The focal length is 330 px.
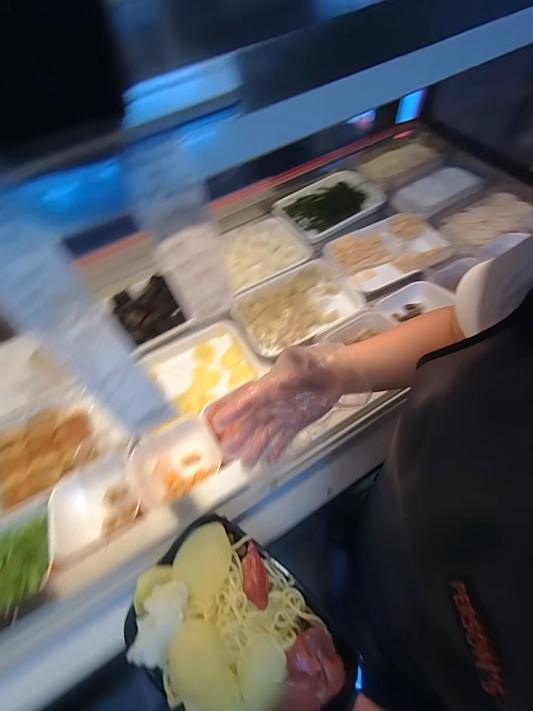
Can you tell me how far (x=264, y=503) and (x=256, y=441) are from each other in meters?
0.134

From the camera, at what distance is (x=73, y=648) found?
38.9 cm

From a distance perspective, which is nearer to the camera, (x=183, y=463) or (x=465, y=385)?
(x=465, y=385)

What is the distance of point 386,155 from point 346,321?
66.6 centimetres

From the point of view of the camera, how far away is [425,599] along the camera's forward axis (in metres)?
0.267

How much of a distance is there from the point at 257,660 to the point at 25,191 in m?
0.399

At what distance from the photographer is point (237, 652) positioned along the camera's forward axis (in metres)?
0.281

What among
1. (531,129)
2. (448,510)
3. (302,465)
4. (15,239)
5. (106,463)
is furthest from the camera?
(531,129)

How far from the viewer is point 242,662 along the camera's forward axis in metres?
0.279

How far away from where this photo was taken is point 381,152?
106.3cm

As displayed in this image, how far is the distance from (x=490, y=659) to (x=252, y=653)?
18.0 cm

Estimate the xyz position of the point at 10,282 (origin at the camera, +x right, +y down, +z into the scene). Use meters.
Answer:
(-0.182, -0.052, 0.237)

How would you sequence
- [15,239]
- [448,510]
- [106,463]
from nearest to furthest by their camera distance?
1. [15,239]
2. [448,510]
3. [106,463]

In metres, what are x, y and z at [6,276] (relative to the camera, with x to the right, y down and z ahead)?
(-0.184, -0.056, 0.236)

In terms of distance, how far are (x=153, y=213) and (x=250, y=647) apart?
1.214ft

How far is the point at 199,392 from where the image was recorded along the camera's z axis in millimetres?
741

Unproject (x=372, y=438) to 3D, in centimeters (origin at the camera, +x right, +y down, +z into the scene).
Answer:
(15.6, 12.3, 49.3)

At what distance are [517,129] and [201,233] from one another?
4.798 ft

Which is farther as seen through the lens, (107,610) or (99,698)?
(99,698)

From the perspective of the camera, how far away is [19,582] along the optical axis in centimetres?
53.8

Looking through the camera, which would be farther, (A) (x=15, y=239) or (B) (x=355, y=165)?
(B) (x=355, y=165)

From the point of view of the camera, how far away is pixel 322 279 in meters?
0.867

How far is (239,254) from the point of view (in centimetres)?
88.8
